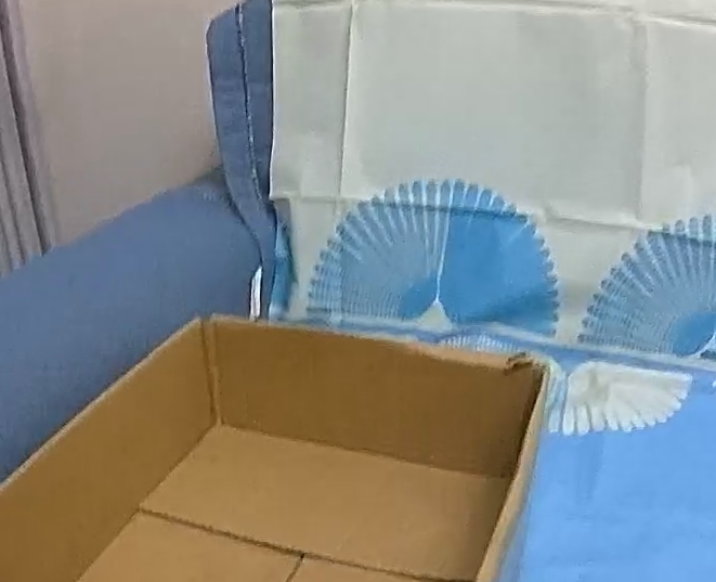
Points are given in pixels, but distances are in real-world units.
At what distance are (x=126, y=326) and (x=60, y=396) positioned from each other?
112 mm

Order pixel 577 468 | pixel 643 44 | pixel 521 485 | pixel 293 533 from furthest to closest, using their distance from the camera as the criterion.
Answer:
1. pixel 643 44
2. pixel 577 468
3. pixel 293 533
4. pixel 521 485

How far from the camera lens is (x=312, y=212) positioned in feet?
2.85

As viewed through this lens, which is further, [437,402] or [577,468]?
[577,468]

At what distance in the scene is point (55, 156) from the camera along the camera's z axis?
1.22m

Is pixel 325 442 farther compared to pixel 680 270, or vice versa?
pixel 680 270

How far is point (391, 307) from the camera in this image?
868mm

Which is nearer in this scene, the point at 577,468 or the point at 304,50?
the point at 577,468

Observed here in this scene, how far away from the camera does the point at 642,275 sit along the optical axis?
783 mm

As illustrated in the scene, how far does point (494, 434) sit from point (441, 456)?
0.05 m

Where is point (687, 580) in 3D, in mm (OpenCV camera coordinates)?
(242, 197, 523)

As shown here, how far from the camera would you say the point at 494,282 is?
83.1cm

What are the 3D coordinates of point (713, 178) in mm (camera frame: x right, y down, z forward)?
(351, -121, 747)

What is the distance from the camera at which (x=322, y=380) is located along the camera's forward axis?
0.63 m

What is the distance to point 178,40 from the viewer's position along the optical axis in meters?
1.08

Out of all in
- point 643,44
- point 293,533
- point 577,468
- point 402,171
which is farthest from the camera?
point 402,171

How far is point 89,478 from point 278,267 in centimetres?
41.7

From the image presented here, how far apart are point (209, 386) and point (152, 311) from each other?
88mm

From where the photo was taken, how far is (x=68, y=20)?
3.691 ft

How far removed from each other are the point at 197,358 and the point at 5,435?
0.602 ft

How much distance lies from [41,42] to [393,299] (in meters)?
0.72

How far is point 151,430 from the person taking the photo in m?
0.59

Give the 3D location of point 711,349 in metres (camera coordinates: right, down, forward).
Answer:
(0.362, 0.048, 0.776)
